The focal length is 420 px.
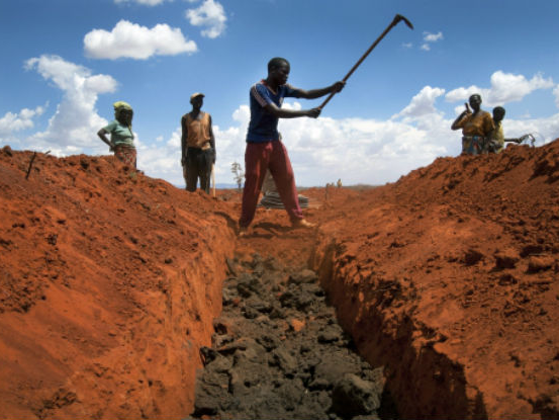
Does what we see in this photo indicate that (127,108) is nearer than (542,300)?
No

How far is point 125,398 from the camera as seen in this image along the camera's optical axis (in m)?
2.20

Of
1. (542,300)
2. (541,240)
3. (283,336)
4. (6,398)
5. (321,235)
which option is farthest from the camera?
(321,235)

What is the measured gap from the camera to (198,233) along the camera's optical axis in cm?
482

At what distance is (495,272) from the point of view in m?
2.88

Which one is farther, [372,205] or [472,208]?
[372,205]

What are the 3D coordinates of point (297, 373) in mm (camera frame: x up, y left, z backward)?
(-1279, -142, -3250)

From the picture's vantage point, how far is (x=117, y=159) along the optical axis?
5.83 metres

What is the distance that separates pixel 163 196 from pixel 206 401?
3177 mm

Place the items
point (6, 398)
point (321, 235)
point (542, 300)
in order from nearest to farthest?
point (6, 398)
point (542, 300)
point (321, 235)

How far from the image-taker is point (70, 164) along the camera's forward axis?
4246 mm

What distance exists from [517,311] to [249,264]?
4.07m

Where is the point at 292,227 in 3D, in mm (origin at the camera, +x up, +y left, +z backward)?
(-272, -207, -6580)

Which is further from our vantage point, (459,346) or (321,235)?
(321,235)

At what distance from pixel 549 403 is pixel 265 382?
1895mm

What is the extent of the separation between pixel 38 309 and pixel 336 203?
674cm

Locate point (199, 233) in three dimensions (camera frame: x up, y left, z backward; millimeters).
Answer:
(-272, 936, -4848)

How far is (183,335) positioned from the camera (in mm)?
3127

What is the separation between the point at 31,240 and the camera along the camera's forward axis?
2.56 m

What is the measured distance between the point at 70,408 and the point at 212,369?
135cm

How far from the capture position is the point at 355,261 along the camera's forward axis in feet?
14.4

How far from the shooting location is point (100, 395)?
6.81 feet

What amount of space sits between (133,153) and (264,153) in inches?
96.0
